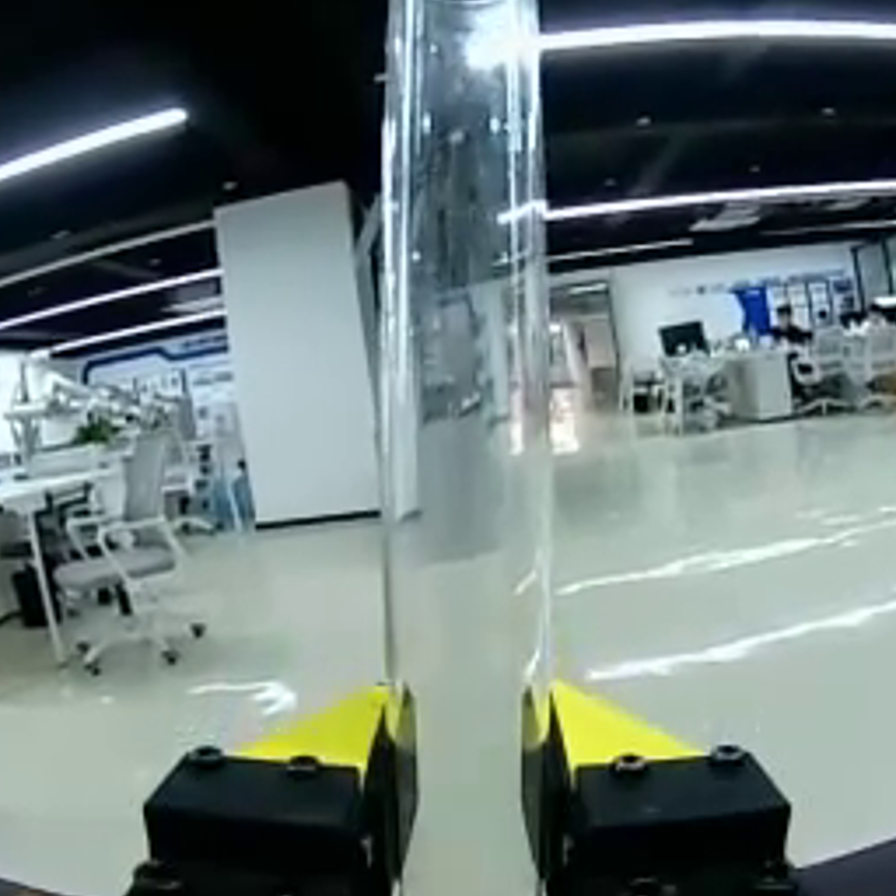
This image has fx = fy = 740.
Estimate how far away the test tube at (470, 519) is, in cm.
9.7
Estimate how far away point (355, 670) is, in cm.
248.8
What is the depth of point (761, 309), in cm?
531.5
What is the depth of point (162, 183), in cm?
454.3
